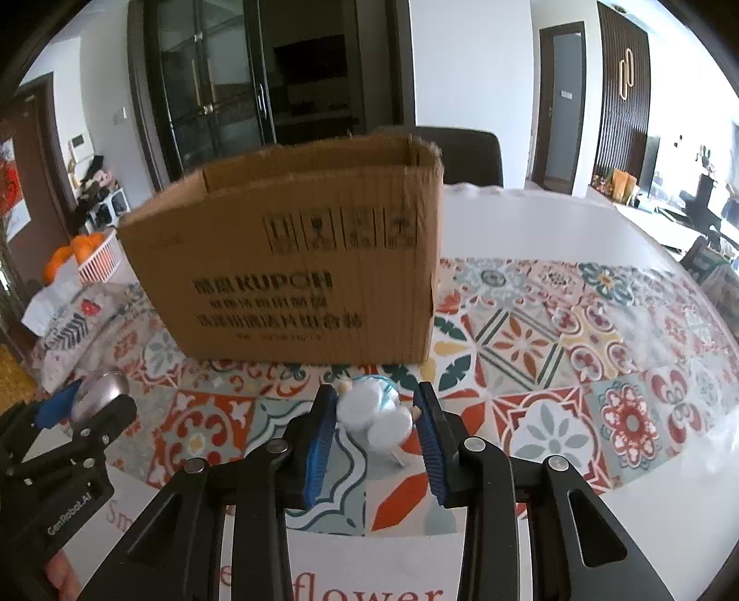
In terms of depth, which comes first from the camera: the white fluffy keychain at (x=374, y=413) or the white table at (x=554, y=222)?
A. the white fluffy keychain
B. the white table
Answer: A
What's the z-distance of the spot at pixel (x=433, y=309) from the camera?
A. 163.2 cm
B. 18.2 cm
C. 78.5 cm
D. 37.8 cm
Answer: B
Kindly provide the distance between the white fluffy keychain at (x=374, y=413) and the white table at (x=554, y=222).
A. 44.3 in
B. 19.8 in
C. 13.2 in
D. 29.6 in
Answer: B
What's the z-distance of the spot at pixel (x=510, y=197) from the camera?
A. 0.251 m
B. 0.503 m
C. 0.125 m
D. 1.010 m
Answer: B
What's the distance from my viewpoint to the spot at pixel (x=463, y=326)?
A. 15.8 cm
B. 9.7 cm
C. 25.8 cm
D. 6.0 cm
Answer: C
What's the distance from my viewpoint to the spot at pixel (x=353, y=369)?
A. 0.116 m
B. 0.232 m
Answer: B
